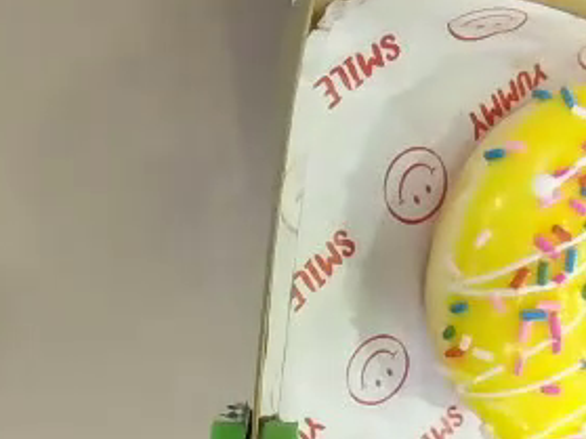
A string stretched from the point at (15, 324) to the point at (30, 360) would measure 2.7cm.
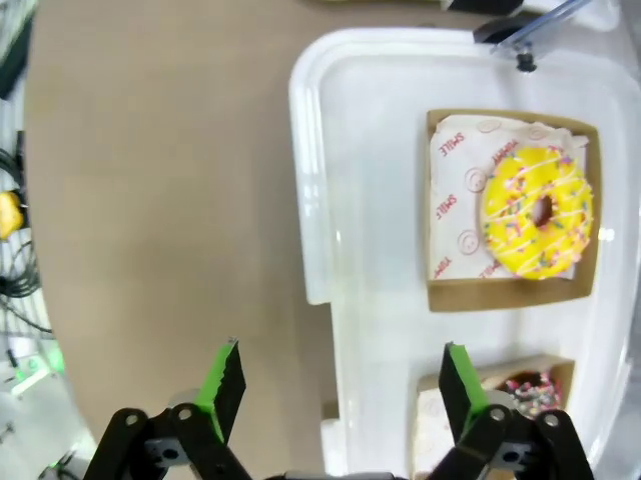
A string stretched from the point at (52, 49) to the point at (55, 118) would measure 6.7cm.
